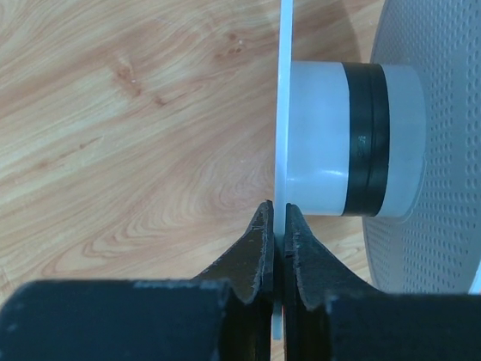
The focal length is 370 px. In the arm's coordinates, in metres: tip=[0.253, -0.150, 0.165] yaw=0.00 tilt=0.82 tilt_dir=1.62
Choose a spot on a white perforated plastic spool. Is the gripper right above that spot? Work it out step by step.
White perforated plastic spool: at (444, 29)
Where the gripper would land: (290, 176)
Gap right in the picture: about 0.064 m
Gap up in the picture: about 0.073 m
Picture right, in the arm's axes = (cos(yaw), sin(yaw)) = (cos(0.00), sin(0.00)) = (1.000, 0.000)
Picture up, in the arm's axes = (-sin(yaw), cos(yaw)) = (0.000, 1.000)
Move = gap right * picture right + gap up * picture up = 0.064 * (1.000, 0.000) + 0.073 * (0.000, 1.000) = (0.064, 0.073) m
Goal = tip + move = (0.253, -0.150) + (0.064, 0.073) = (0.317, -0.077) m
Distance to move = sqrt(0.064^2 + 0.073^2) = 0.097 m
Lined up (within 0.02 m)? 0.097 >= 0.02, so no
